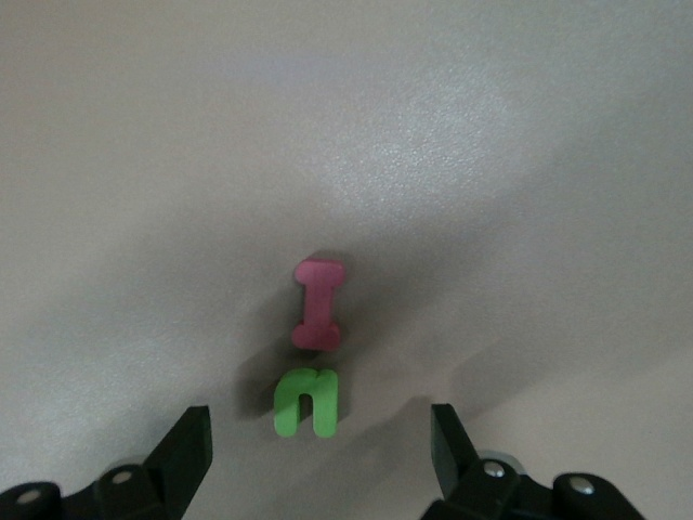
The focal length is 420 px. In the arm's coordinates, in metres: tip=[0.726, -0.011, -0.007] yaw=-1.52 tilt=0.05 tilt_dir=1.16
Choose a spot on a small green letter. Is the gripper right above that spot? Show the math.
Small green letter: pixel (325, 403)
Spot straight below the gripper: (321, 414)
Offset right in the picture ≈ 0.003 m
Offset up in the picture ≈ 0.009 m
Picture right, in the arm's axes = (cos(yaw), sin(yaw)) = (cos(-1.52), sin(-1.52)) = (0.051, -0.999)
Picture up, in the arm's axes = (-sin(yaw), cos(yaw)) = (0.999, 0.051)
Move = offset right * picture right + offset up * picture up = 0.003 * (0.051, -0.999) + 0.009 * (0.999, 0.051) = (0.009, -0.003) m
New position = tip + move = (0.726, -0.011) + (0.009, -0.003) = (0.735, -0.014) m
Length of the move = sqrt(0.009^2 + (-0.003)^2) = 0.009 m
Lined up (within 0.02 m)? 0.009 < 0.02, so yes
